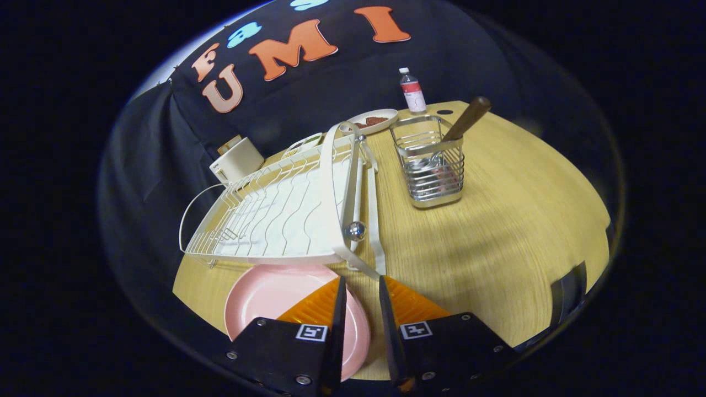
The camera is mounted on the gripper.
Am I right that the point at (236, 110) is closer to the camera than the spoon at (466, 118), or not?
No.
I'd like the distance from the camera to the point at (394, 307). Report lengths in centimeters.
9.3
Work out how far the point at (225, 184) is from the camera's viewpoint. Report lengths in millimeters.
544
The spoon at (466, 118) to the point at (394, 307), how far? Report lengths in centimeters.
16.2
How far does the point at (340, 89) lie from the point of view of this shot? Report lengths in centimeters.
57.4
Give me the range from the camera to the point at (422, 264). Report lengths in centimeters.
17.0
